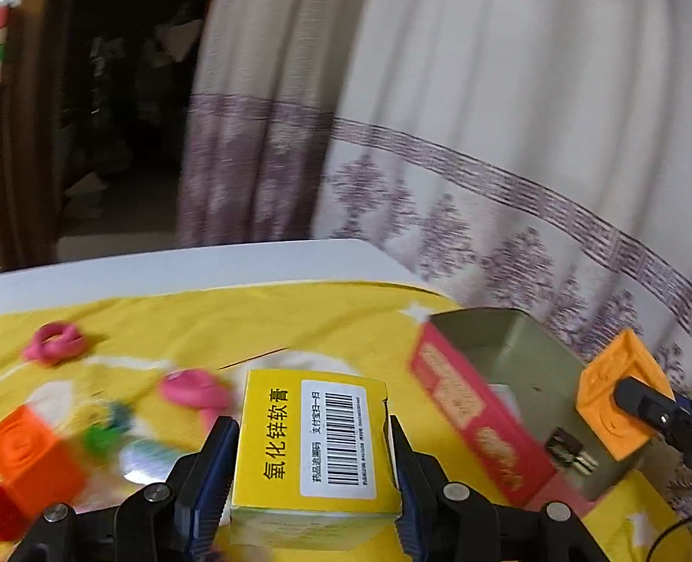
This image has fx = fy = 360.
[request] If I'm looking through this camera, how far away is the spot at pixel <235, 279>, in metres?
[reply] 0.476
[request] If I'm looking through this camera, how far away is the yellow tabletop near <186, 324>, in metres?
[reply] 0.359
[request] If I'm looking through this camera, how far away is the yellow box near <314, 445>, in metres?
[reply] 0.084
[request] If I'm looking through this camera, how far away is the spot at pixel <491, 399>, in metres?
[reply] 0.256
[request] If I'm looking through this camera, how far away is the spot at pixel <247, 291>, in metres?
[reply] 0.444
[request] If I'm looking through this camera, how far away is the spot at pixel <94, 166>, in metres?
[reply] 2.745
[request] From where this photo was taken, how far away is the spot at pixel <470, 541>, in metres?
[reply] 0.054
[request] How far back from the lens is the spot at pixel <275, 75>, in metres?
[reply] 0.638
